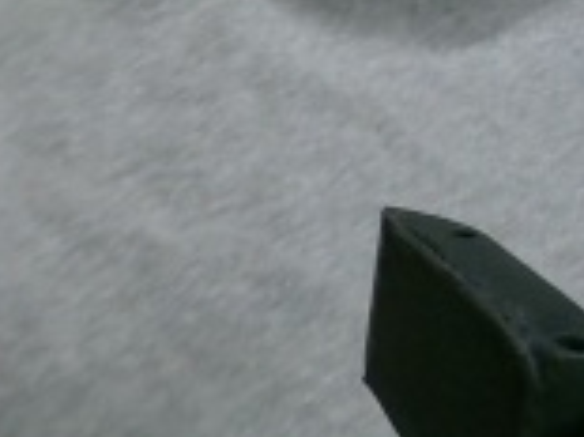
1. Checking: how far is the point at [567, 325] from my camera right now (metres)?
0.081
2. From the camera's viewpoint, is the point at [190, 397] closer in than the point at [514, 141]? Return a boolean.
True
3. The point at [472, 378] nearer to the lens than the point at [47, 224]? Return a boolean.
True
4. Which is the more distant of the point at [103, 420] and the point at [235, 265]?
point at [235, 265]
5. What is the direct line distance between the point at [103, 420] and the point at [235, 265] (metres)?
0.051
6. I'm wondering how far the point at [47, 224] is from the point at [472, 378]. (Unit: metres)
0.126
